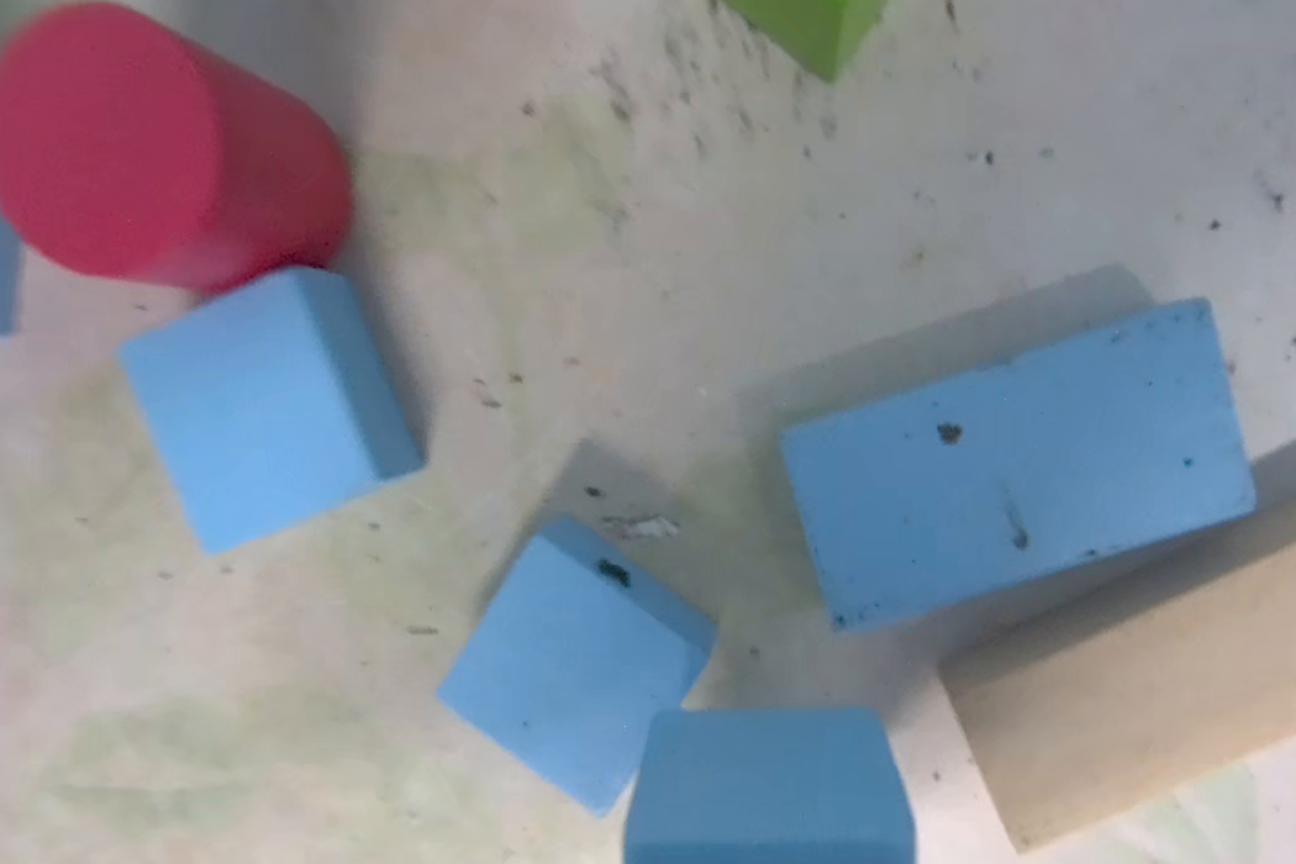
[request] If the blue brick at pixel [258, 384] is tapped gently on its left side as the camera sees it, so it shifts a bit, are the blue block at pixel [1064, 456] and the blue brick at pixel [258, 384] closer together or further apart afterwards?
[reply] closer together
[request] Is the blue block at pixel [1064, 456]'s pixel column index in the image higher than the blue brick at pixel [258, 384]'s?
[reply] yes
